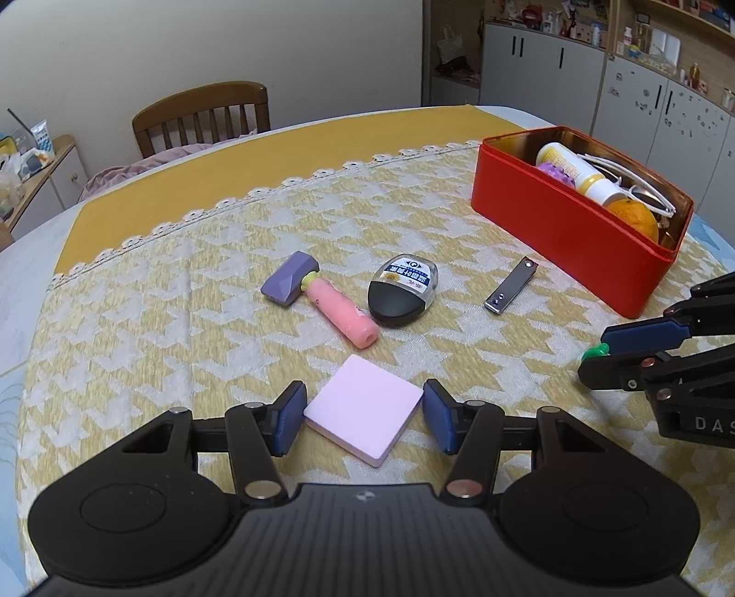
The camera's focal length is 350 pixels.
Tell me if the pink tube is wider than 30 mm. Nope.
I'm curious how long the purple block is. (Unit: millimetres) Leave out the unit. 40
Tell me: the clipper or the wooden chair, which is nearer the camera? clipper
